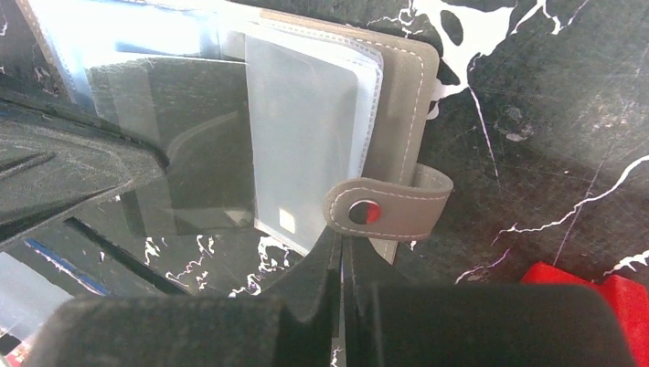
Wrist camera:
Of the two, the spot at <293, 132> and the spot at <353, 39>, which is closest to the camera? the spot at <353, 39>
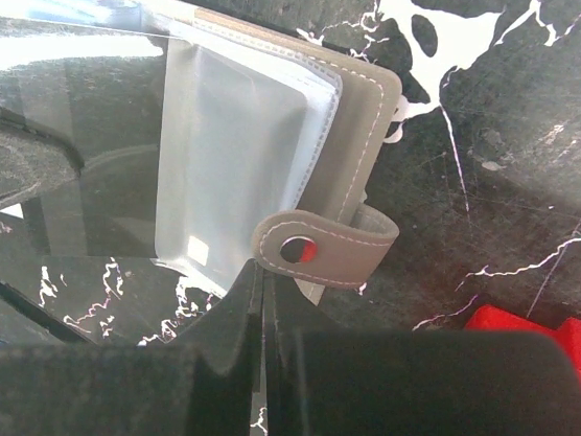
Of the two, the spot at <143, 47> and the spot at <121, 220>, which is closest to the camera? the spot at <143, 47>
